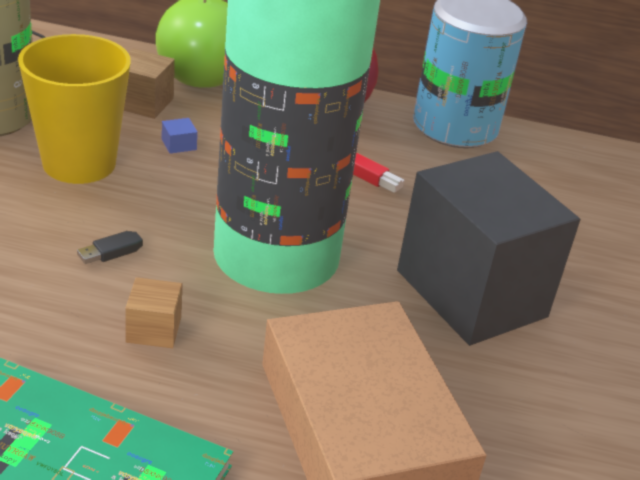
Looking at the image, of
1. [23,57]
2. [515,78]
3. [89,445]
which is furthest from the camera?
[515,78]

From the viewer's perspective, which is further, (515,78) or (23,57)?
(515,78)

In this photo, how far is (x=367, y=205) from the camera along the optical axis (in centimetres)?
76.4

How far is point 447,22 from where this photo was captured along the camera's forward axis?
2.581 ft

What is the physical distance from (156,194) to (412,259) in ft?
0.650

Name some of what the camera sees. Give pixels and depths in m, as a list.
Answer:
- can [468,70]: 0.797 m
- cube [153,312]: 0.603 m

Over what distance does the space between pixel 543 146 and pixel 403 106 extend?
0.413ft

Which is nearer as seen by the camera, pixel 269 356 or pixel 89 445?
pixel 89 445

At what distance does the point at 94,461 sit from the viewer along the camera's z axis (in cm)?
53.0

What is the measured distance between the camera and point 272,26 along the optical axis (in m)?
0.559

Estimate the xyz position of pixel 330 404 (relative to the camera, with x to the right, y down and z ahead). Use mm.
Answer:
(6, 88, 545)

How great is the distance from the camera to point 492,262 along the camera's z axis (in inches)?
23.97

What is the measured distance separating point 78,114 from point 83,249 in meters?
0.097

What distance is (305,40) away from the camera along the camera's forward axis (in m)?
0.561

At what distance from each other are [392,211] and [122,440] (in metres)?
0.300

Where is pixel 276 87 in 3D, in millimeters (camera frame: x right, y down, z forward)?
(-25, -87, 580)

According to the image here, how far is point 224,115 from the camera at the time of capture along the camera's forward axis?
623mm

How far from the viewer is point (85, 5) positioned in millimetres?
1197
